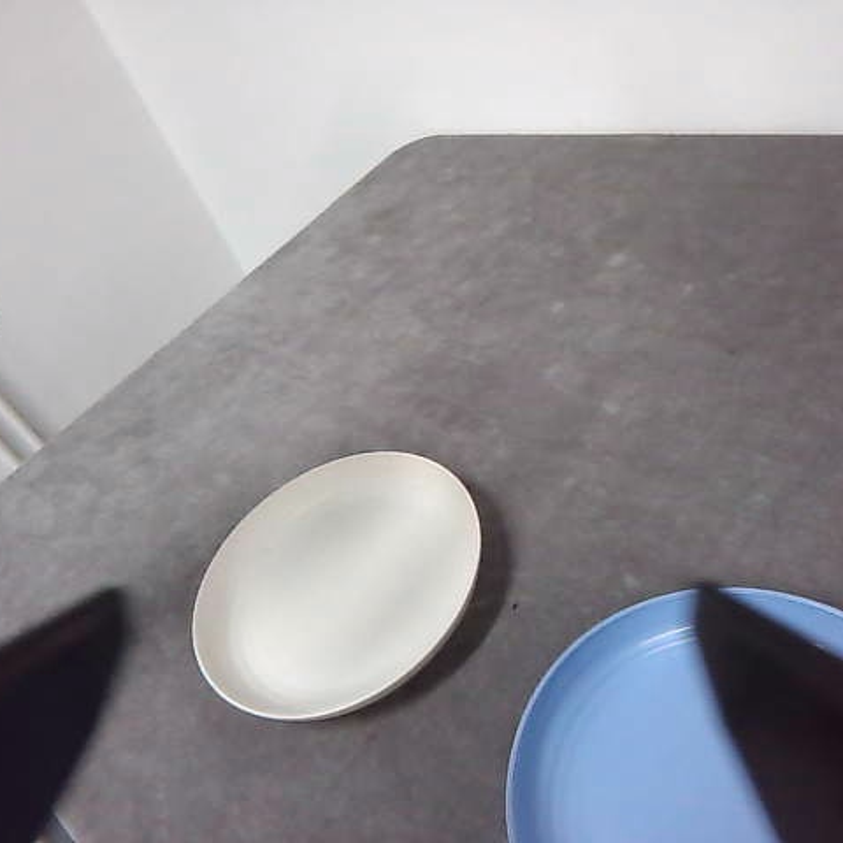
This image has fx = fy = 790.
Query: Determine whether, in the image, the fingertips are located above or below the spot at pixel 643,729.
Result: Above.
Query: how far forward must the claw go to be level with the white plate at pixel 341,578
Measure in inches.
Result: 14 inches.
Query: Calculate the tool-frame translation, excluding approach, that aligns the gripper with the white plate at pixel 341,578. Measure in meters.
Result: 0.05 meters to the left, 0.22 meters down.
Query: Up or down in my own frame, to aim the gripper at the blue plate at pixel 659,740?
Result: Down.
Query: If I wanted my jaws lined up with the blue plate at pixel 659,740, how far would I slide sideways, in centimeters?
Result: 12 centimeters to the right.
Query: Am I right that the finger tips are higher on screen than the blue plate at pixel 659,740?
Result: Yes.
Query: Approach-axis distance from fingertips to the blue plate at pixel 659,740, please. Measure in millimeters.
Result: 193 millimeters.
